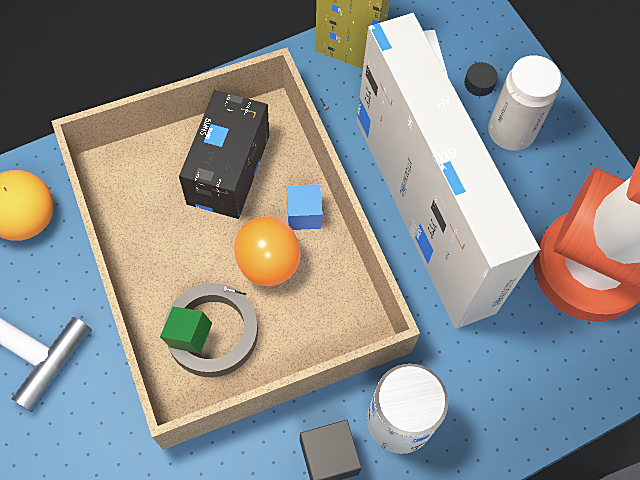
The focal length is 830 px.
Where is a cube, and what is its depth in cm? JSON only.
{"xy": [330, 452], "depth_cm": 86.3}
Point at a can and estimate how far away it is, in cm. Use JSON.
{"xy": [406, 408], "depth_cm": 82.5}
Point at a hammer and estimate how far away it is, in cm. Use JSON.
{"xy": [42, 357], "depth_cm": 92.3}
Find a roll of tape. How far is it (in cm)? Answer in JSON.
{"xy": [239, 351], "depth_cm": 93.0}
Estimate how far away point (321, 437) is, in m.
0.87
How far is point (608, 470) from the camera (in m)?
1.59
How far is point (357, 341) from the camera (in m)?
0.96
